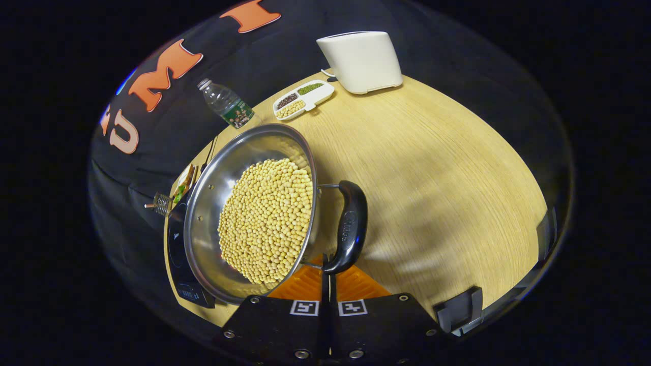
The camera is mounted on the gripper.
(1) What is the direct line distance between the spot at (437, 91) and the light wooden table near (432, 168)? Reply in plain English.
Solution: Somewhere around 21.2 cm.
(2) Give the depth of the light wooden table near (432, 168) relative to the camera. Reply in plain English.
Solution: Close to 15.9 cm.
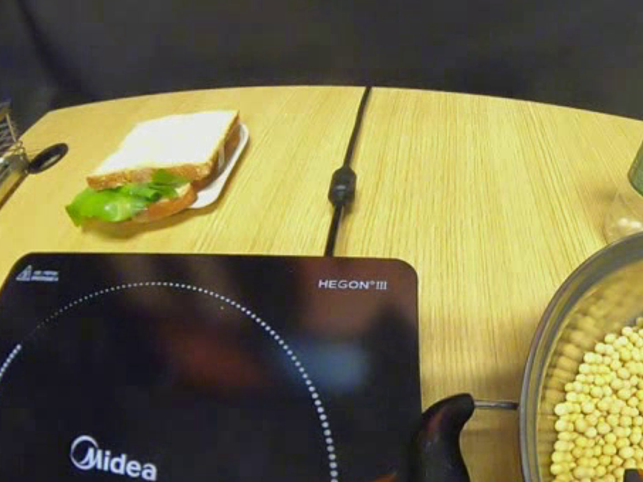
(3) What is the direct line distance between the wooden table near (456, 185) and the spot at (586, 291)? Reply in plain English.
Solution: Somewhere around 20.0 cm.
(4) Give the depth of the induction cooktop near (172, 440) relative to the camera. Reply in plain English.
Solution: Close to 16.9 cm.
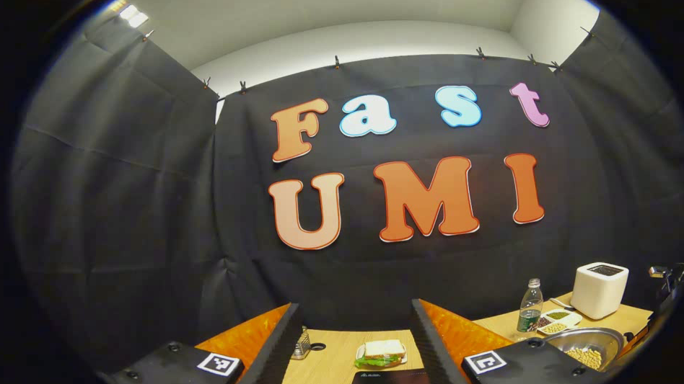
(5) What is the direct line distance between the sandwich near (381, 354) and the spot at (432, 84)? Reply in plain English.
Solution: Somewhere around 117.2 cm.
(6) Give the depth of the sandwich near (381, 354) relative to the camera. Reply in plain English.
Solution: Close to 41.9 cm.
